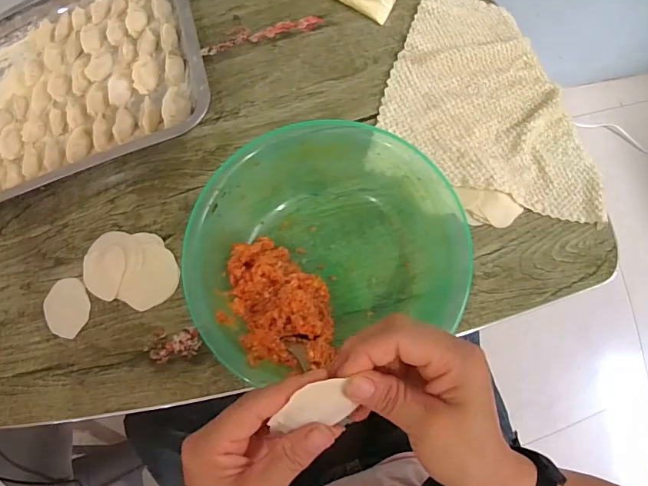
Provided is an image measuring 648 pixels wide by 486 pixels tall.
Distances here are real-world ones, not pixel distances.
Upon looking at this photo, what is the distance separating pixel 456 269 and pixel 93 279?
14.11 inches

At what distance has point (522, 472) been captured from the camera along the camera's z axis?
24.0 cm

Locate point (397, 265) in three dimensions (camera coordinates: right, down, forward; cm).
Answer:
(6.9, 2.1, 44.3)

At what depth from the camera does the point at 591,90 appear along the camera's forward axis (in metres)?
1.266

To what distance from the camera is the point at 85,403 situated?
41.9 centimetres

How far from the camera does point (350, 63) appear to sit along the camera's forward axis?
0.510m

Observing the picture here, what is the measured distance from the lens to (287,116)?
0.498m

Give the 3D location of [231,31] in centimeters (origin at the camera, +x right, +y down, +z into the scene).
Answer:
(-10.7, -26.5, 53.8)

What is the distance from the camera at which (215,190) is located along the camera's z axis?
397 millimetres

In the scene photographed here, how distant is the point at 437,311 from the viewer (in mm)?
376

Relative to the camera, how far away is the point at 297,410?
24.9cm

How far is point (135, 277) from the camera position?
0.445 meters

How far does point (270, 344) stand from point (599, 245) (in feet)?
1.165

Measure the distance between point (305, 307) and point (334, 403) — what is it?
167 millimetres

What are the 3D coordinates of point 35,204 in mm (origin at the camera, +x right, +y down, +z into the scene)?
(-340, -48, 484)
